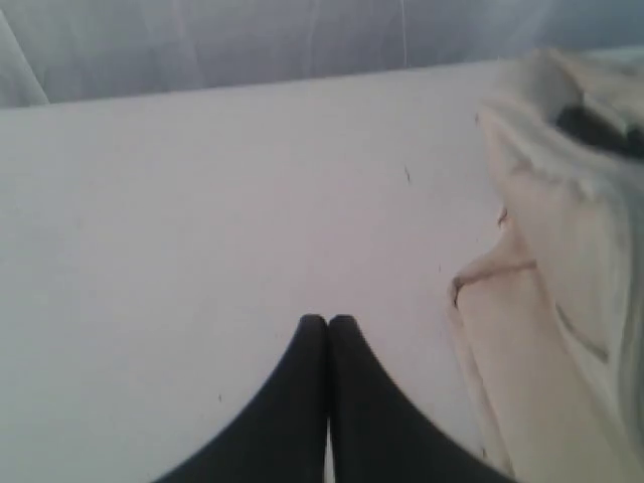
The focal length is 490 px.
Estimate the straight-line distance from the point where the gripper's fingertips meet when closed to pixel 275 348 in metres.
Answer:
0.239

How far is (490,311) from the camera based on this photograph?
32.8 centimetres

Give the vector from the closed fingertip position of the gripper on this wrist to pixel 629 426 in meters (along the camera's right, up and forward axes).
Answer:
(0.096, -0.033, 0.038)

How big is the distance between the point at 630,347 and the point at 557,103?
5.97 inches

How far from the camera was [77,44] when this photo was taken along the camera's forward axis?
75.3 cm

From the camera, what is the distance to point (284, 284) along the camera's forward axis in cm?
39.6

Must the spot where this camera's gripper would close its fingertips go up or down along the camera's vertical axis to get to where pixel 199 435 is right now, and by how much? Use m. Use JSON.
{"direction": "down", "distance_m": 0.100}

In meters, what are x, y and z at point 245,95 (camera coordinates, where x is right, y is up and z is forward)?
(-0.104, 0.172, 0.686)

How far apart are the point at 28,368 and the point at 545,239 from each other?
34.9 centimetres

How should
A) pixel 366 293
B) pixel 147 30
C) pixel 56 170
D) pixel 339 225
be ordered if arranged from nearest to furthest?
pixel 366 293, pixel 339 225, pixel 56 170, pixel 147 30

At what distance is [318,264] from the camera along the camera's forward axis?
16.15 inches

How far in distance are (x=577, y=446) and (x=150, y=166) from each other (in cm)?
47.7

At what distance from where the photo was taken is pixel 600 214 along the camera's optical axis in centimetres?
16.0

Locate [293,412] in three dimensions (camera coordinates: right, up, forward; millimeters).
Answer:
(-4, -30, 76)

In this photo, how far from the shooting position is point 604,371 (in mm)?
163

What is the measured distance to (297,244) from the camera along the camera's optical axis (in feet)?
1.420

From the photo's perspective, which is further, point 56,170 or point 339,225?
point 56,170

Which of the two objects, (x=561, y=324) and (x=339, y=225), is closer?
(x=561, y=324)

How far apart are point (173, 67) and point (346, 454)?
2.580 feet

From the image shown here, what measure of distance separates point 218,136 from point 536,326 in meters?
0.423

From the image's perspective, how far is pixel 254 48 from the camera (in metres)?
0.749

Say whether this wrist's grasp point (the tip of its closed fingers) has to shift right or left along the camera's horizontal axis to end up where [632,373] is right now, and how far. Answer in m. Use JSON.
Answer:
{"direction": "right", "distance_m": 0.089}

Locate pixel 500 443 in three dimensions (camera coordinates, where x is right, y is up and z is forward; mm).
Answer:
(102, -127, 283)

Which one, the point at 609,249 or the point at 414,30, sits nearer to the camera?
the point at 609,249

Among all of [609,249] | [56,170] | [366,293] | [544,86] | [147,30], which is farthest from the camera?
[147,30]

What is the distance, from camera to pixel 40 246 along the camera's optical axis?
0.462 metres

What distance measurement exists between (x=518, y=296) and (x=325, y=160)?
0.884 ft
